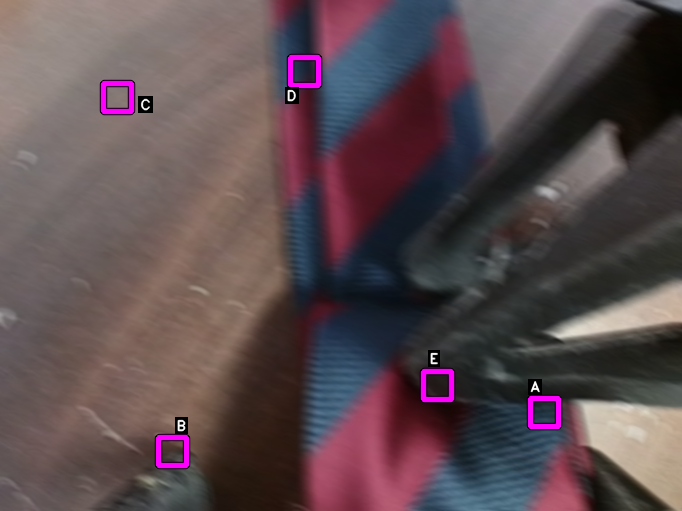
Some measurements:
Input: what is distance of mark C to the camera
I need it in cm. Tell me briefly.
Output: Roughly 11.9 cm.
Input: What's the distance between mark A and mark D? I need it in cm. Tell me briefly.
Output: About 11.3 cm apart.
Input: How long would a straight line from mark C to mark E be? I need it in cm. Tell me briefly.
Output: They're about 12.0 cm apart.
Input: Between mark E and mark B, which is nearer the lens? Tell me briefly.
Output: Mark E, by the look of it.
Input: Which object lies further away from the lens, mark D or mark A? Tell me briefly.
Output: Mark D is farther.
